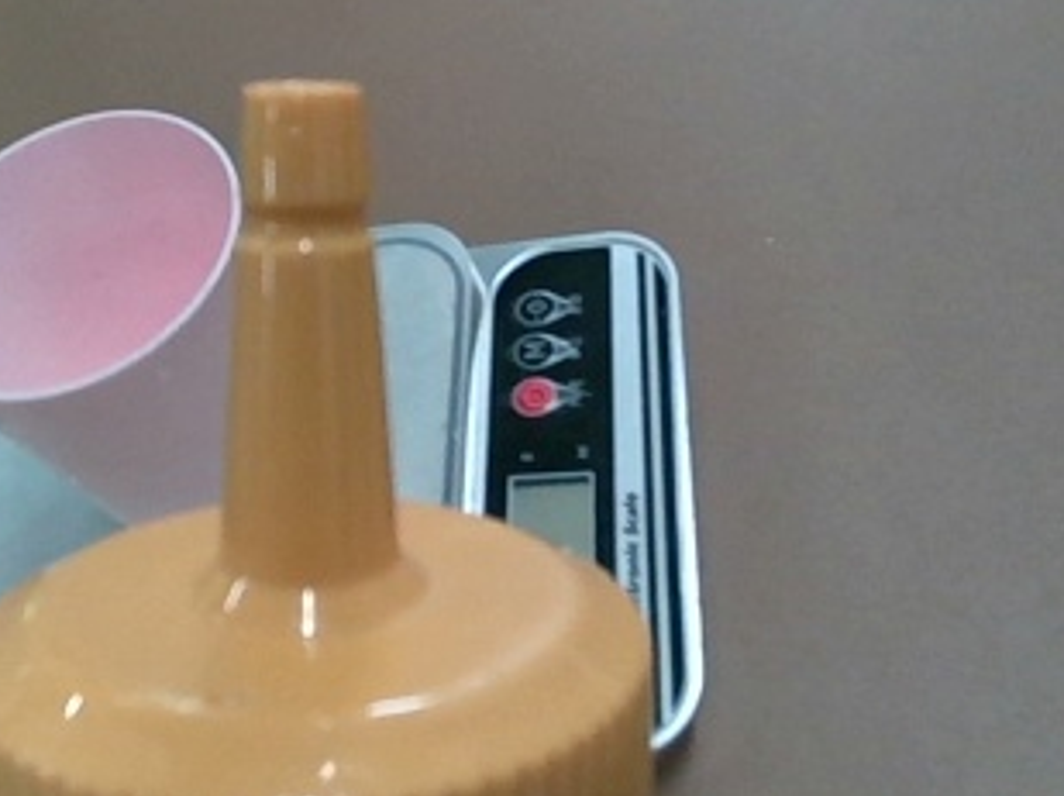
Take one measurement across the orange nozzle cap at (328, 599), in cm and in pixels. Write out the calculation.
Actual span ≈ 4.8 cm
Edge pixels: (8, 599), (628, 599)
Span in the image = 628 - 8 = 620 px
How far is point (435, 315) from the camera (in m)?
0.355
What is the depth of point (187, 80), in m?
0.492
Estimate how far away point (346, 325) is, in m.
0.093
